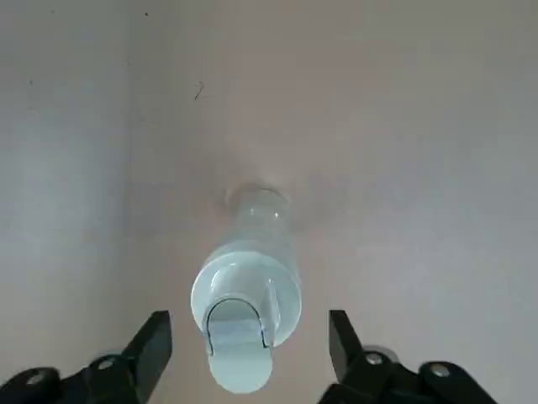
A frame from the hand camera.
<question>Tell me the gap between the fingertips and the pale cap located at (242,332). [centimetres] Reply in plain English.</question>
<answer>1.5 cm, roughly.</answer>
